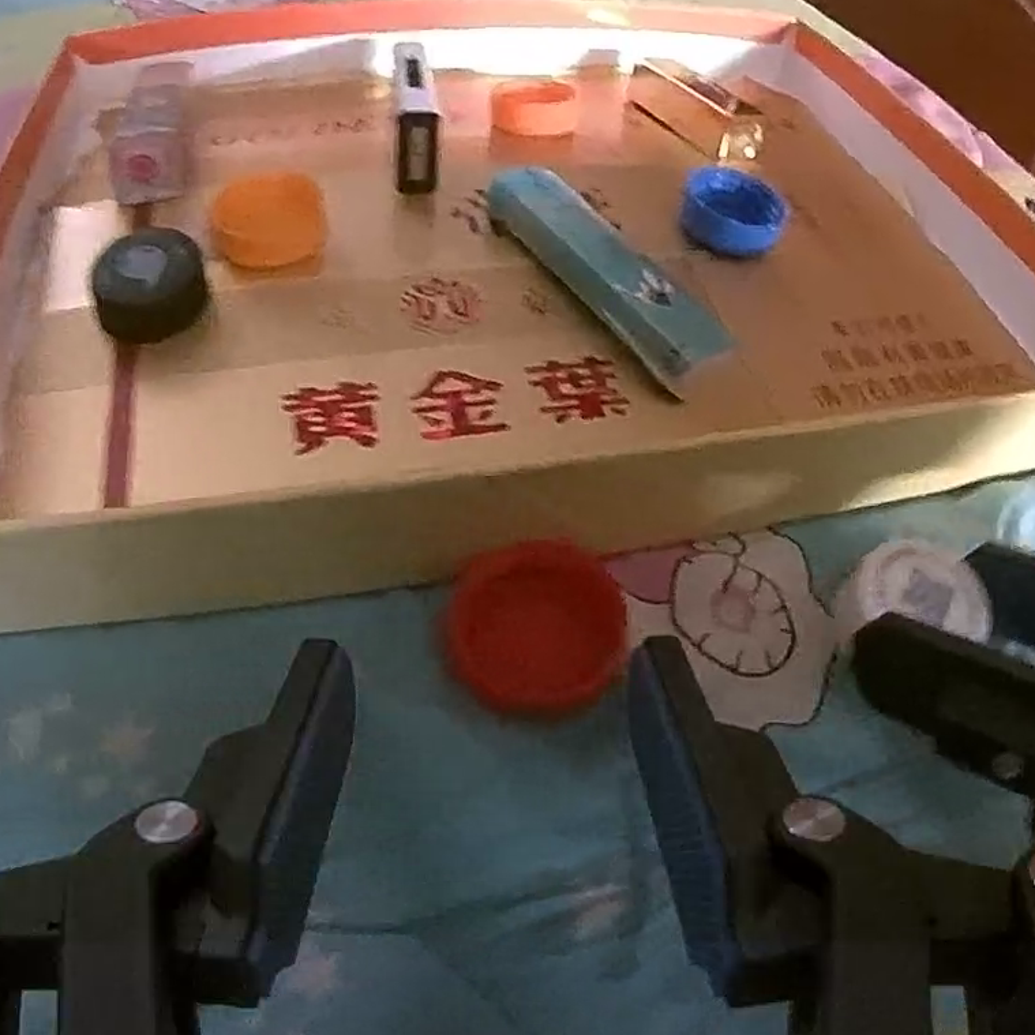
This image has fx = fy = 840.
A gripper sweeps horizontally across the image from the left edge to the right edge. Which does it pass first, the blue cap at x=734, y=212 or the paler orange cap at x=536, y=109? The paler orange cap.
If I crop a thin strip at a time from the left side, which of the black round cap at x=150, y=287 or the paler orange cap at x=536, y=109 stays in the picture longer? The paler orange cap.
Which side of the red cap at x=539, y=627, left or right as the camera sees it, would you poke so that it slides closer to the blue cap at x=734, y=212? Left.
If the black round cap at x=150, y=287 were nudged slightly to the right from the camera's view, would the black round cap at x=150, y=287 and the red cap at x=539, y=627 end up closer together or further apart? Closer together.
